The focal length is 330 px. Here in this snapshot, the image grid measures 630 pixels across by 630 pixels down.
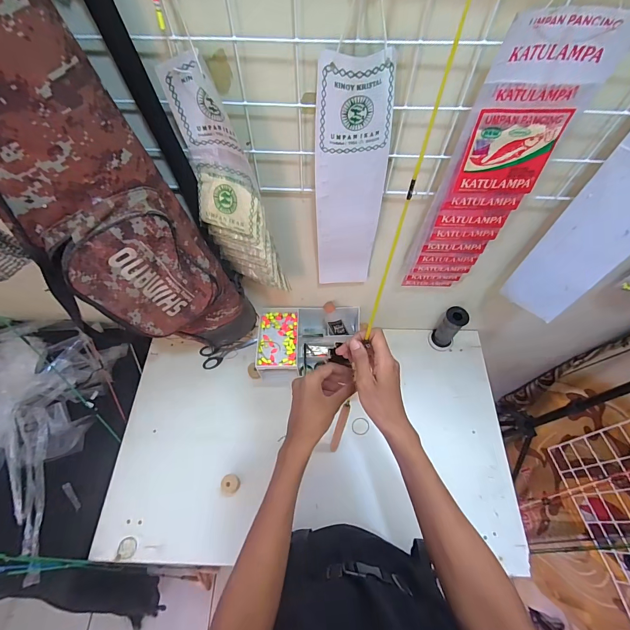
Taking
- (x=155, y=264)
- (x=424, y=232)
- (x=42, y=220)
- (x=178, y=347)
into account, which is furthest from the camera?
(x=178, y=347)

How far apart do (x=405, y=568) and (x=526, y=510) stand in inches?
34.73

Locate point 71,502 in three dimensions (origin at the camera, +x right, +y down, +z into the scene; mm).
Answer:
(-476, 366, 651)

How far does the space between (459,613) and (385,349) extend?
0.954 ft

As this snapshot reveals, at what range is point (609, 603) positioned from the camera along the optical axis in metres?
0.799

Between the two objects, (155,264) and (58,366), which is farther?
(58,366)

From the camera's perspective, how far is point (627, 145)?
377mm

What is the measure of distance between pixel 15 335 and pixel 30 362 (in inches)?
3.80

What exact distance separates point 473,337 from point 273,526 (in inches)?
25.25

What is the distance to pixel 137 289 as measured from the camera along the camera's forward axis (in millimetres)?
448

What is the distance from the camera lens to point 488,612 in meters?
0.339

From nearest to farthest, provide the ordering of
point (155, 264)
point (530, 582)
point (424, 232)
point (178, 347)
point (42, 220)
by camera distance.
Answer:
point (42, 220) < point (155, 264) < point (424, 232) < point (178, 347) < point (530, 582)

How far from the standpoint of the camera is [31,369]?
74.6 cm

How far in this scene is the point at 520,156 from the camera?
392mm

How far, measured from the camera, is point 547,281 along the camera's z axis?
0.544 m

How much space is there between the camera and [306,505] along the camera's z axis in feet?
2.127

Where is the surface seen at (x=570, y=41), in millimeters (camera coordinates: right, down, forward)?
(237, -254, 308)

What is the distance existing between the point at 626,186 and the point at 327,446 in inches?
24.73

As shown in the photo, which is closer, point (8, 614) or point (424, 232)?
point (424, 232)

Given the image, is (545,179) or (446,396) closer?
(545,179)

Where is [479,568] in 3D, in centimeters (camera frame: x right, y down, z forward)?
(17.5, 26.9, 35.4)

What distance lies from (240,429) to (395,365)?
447 mm

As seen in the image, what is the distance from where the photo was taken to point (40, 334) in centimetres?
80.8
